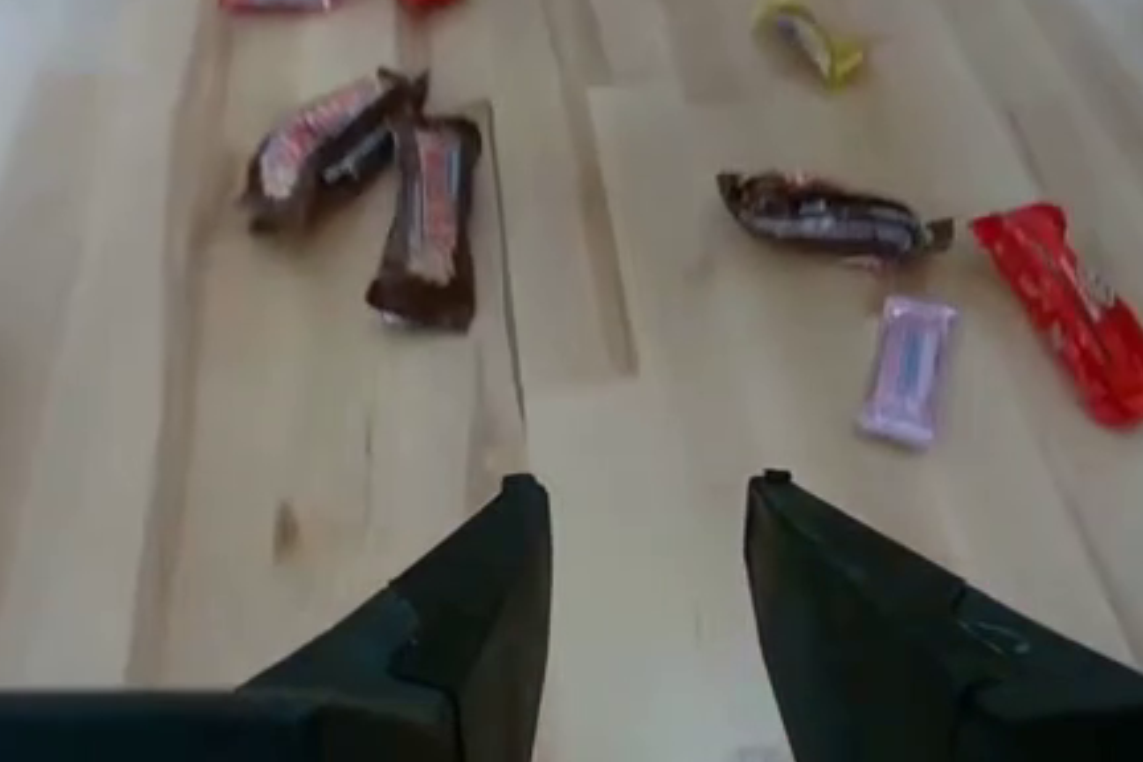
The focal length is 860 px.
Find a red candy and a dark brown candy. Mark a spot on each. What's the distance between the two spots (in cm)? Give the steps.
Red candy: at (1133, 390), depth ≈ 29.2 cm
Dark brown candy: at (422, 292), depth ≈ 31.5 cm
Gap across the image ≈ 25.0 cm
Depth gap = 31.5 − 29.2 = 2.3 cm
Straight-line distance = √(gap across the image² + depth gap²) = √(25.0² + 2.3²) = 25.1 cm
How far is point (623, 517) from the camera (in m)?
0.283
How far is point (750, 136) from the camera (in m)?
0.373
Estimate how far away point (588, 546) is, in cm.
27.8
